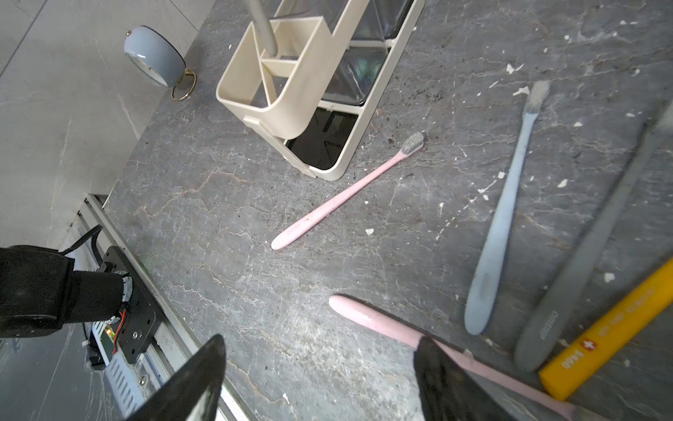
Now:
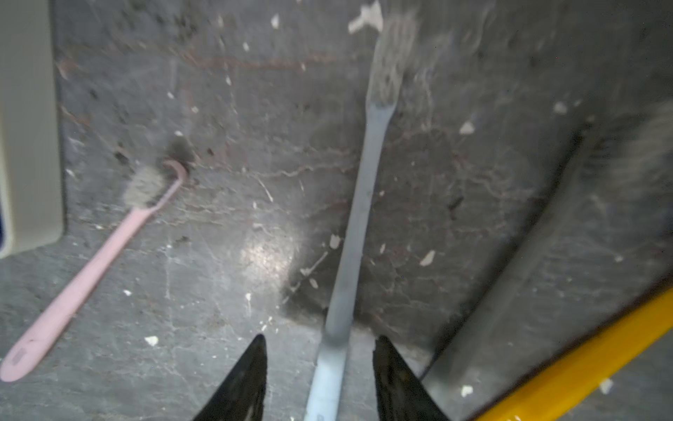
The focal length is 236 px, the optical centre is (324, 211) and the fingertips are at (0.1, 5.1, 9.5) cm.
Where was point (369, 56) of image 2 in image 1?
[523, 101]
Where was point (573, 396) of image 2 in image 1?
out of view
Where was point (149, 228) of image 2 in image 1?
[392, 169]
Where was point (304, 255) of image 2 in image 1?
[481, 182]
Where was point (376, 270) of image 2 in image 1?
[528, 190]
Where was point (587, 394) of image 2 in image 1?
out of view
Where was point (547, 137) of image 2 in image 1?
[627, 126]
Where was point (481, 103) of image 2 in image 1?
[584, 115]
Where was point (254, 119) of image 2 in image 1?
[462, 124]
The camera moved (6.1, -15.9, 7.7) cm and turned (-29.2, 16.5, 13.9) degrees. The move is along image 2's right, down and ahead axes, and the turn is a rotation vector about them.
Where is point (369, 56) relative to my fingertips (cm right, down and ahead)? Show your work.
Match in image 1: (523, 101)
Lens distortion: small, but non-square pixels can throw off triangulation
Depth ≈ 7.7 cm
Right of the camera ≈ 1.5 cm
Down from the camera ≈ -4.7 cm
From the fingertips = (right, down, depth) − fingertips = (1.5, -4.7, 7.7) − (0.1, 5.1, 9.5) = (1.4, -9.8, -1.8) cm
Between the fingers? no
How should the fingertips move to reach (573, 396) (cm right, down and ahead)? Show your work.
Match in image 1: out of view, so can't triangulate
Depth ≈ 8.8 cm
Right of the camera ≈ 9.3 cm
Down from the camera ≈ 6.4 cm
From the fingertips = (right, down, depth) − fingertips = (9.3, 6.4, 8.8) − (0.1, 5.1, 9.5) = (9.2, 1.3, -0.7) cm
Between the fingers? no
